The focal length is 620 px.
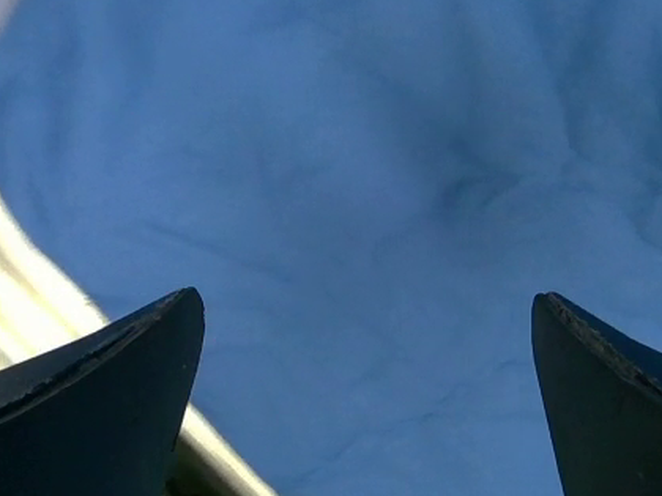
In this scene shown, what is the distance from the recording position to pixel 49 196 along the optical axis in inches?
12.34

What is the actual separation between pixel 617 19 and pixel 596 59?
16 mm

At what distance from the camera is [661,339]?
10.46 inches

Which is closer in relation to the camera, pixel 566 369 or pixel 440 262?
pixel 566 369

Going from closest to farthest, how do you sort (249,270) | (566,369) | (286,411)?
(566,369)
(249,270)
(286,411)

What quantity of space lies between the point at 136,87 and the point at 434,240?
0.15 metres

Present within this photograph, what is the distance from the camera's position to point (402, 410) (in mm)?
311

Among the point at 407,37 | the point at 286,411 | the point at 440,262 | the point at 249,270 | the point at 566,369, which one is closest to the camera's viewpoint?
the point at 566,369

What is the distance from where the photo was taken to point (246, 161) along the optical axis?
0.925 ft

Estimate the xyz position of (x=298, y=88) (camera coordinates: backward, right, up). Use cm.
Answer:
(-26.5, -1.3, 6.8)

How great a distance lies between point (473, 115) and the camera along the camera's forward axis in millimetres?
251

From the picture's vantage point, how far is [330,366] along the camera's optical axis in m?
0.31

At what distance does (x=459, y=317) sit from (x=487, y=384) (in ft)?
0.13

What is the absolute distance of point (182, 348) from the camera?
138 mm

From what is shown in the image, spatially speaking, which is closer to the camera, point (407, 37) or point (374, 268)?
point (407, 37)

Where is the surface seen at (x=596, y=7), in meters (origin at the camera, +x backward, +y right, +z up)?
(-0.226, 0.102, 0.092)

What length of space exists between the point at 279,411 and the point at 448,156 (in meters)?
0.16

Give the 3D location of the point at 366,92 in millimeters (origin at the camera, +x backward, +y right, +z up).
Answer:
(-258, 15, 65)

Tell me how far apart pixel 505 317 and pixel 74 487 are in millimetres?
220

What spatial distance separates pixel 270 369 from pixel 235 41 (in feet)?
0.52

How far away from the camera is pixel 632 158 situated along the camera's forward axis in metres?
0.24

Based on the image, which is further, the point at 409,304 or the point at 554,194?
the point at 409,304

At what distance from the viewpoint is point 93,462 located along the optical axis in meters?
0.10
